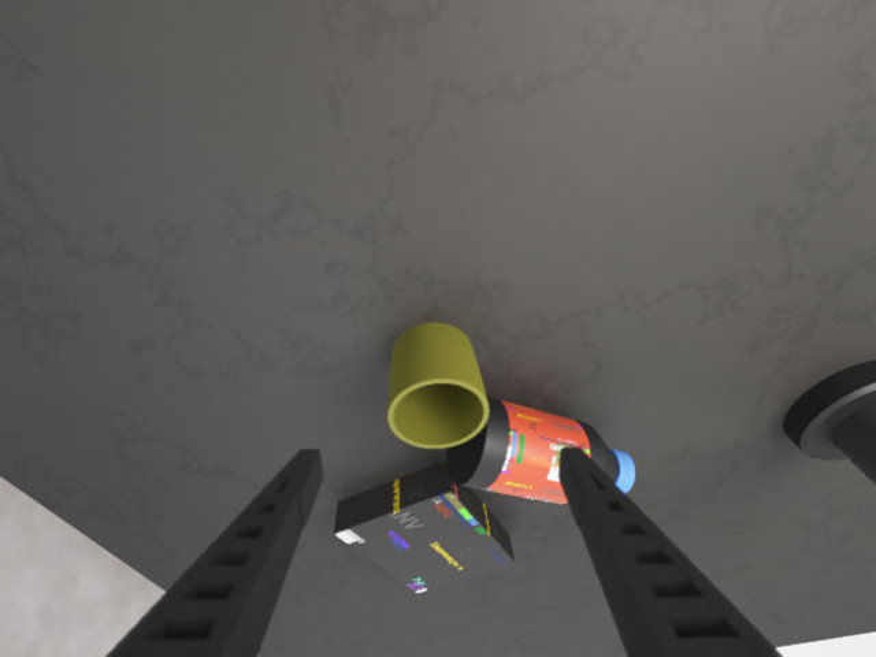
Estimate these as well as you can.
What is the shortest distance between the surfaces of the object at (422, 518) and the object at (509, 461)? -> 2.9 centimetres.
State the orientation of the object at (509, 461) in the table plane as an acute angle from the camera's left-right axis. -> 24°.
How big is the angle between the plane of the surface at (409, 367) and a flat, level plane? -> 89°.
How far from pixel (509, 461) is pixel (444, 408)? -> 4.8 centimetres.
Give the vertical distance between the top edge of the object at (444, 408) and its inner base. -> 4.5 centimetres.
